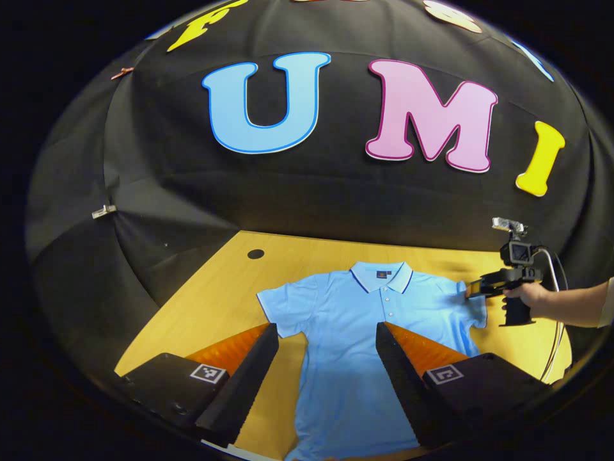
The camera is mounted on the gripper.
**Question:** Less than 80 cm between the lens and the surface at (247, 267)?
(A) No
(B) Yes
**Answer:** B

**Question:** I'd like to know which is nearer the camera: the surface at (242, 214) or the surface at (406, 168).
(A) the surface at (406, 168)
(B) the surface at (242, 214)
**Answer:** A

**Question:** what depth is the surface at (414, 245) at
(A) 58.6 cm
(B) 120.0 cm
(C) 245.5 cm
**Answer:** A

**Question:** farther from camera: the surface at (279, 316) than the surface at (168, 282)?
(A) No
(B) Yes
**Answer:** A

